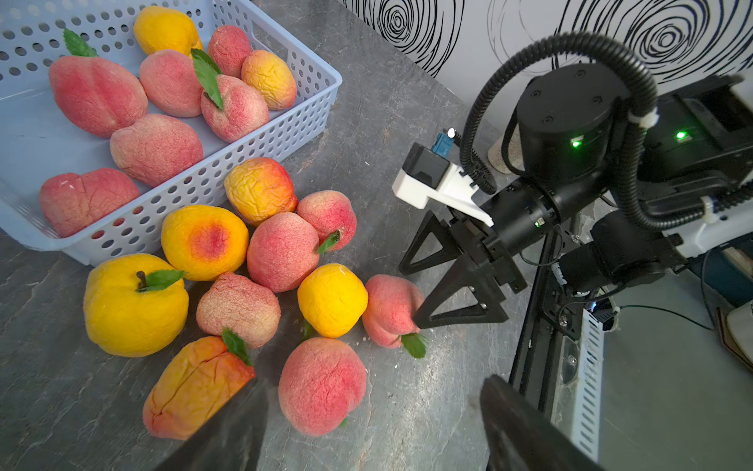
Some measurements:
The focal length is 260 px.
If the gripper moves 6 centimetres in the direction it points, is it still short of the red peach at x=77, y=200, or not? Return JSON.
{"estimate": true}
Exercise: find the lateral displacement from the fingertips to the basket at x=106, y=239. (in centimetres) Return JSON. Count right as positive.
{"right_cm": -20.9}
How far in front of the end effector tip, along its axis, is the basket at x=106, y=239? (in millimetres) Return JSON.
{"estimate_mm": 121}
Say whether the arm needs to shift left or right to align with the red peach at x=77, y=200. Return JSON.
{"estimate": "left"}
